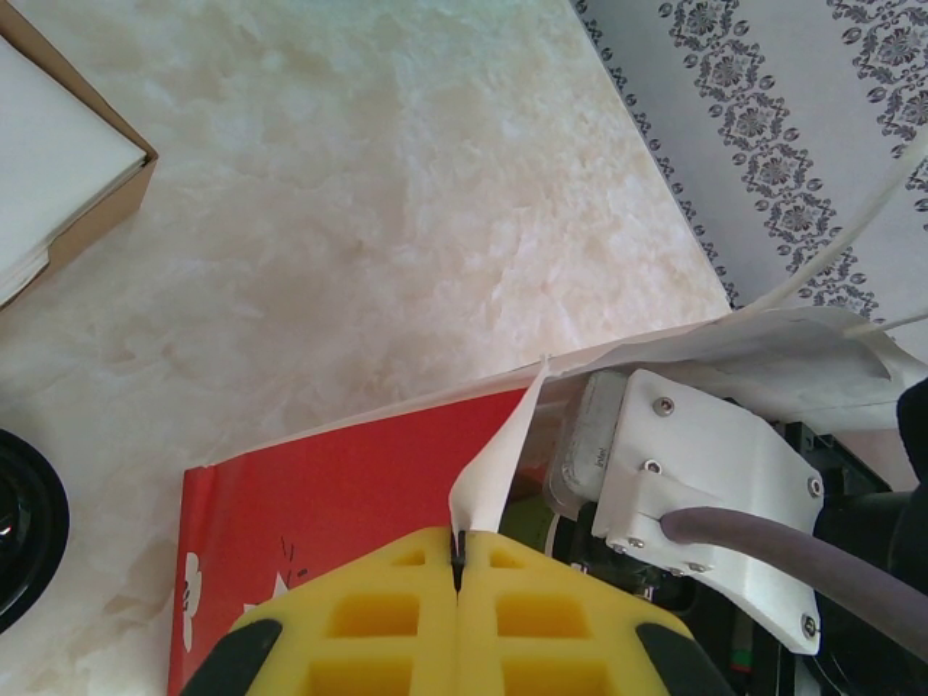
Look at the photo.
### What lateral correction lines the TCP up with the cardboard box at 23,36? A rough figure will do. Say it as you would aloud.
Left: one hundred eighty-four millimetres.

### The cardboard box at 23,36: still ahead of the fingertips after they advance 500 millimetres in the direction they face?
Nope.

### up or down in the picture so the gripper points at the cardboard box at 23,36
Up.

